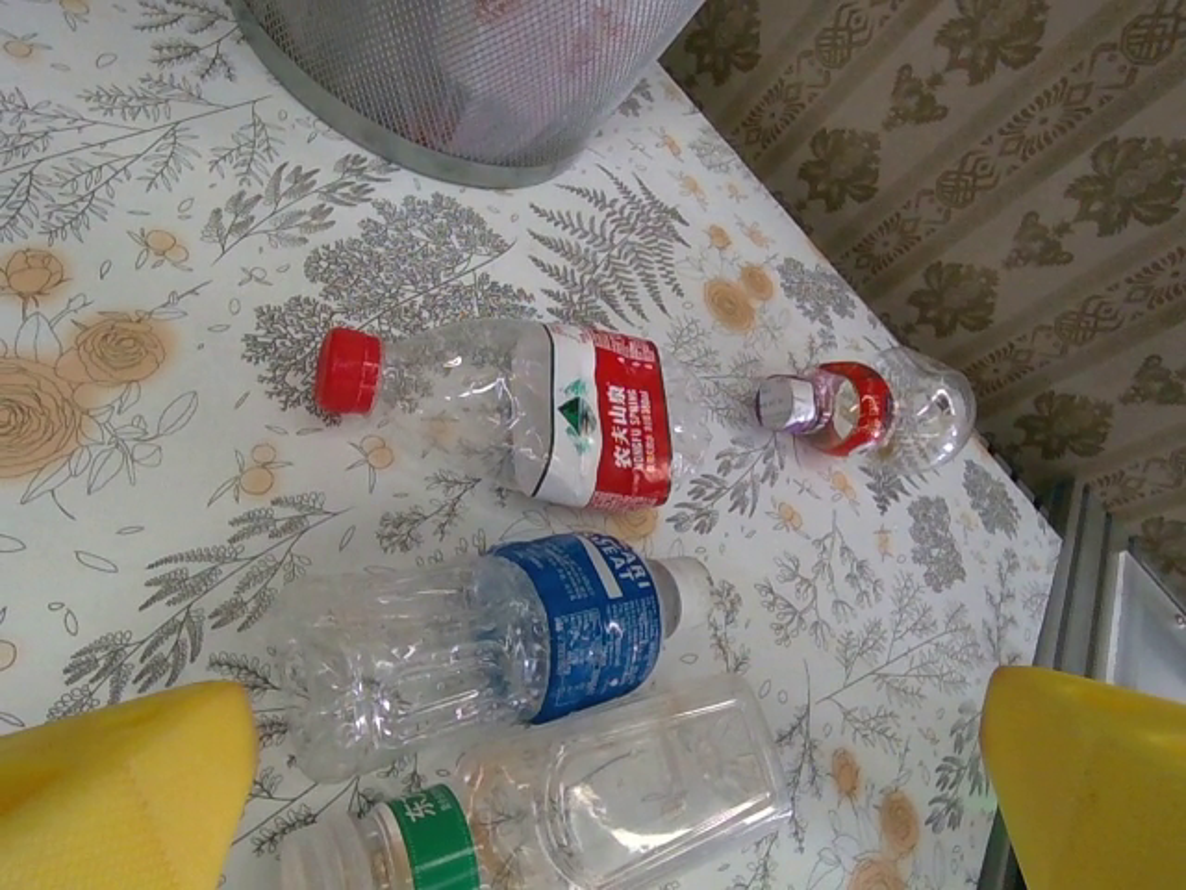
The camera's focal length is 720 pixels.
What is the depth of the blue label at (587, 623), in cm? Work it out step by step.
Real size ≈ 6.0 cm
Endpoints: (565, 534), (606, 699)
Apparent size = √((606 - 565)² + (699 - 534)²) = 170 px
Distance = focal length × real size / apparent size = 720 × 6.0 / 170 = 25.4 cm
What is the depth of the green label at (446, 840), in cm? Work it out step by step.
Real size ≈ 1.7 cm
Endpoints: (409, 852), (469, 833)
Apparent size = √((469 - 409)² + (852 - 833)²) = 63 px
Distance = focal length × real size / apparent size = 720 × 1.7 / 63 = 19.4 cm
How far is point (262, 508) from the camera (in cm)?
26.2
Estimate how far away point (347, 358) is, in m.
0.261
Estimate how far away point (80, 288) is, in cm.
26.2
